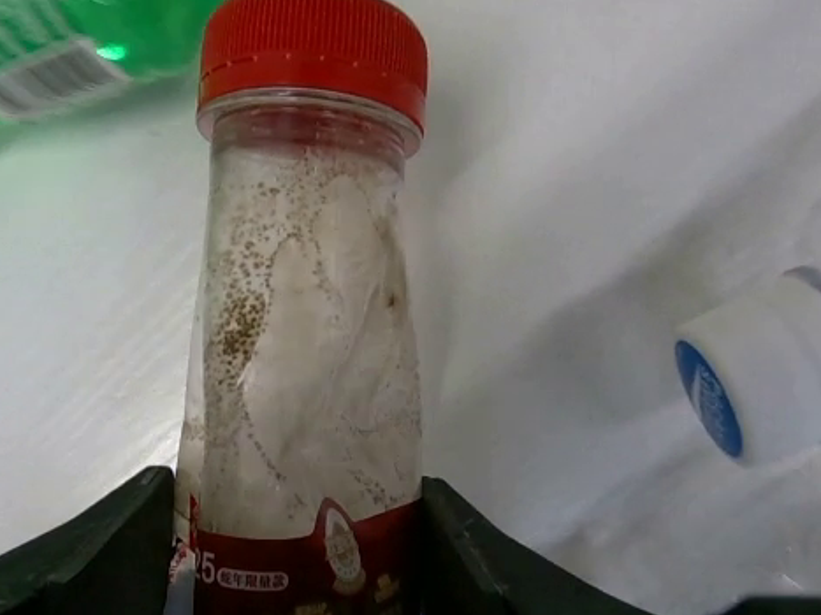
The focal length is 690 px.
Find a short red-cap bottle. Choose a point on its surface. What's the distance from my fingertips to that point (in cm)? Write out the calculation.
Where the fingertips would meet: pixel (293, 489), depth ≈ 14.9 cm
Short red-cap bottle: pixel (308, 336), depth ≈ 11.3 cm
Forward = object depth - fingertip depth = 11.3 - 14.9 = -3.6 cm
Right of the fingertips ≈ 0.4 cm
Down from the fingertips ≈ -2.9 cm
Straight-line distance = sqrt(forward^2 + right^2 + down^2) = sqrt((-3.6)^2 + 0.4^2 + (-2.9)^2) = 4.6 cm
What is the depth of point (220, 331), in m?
0.116
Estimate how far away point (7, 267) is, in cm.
18.6
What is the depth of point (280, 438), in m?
0.112
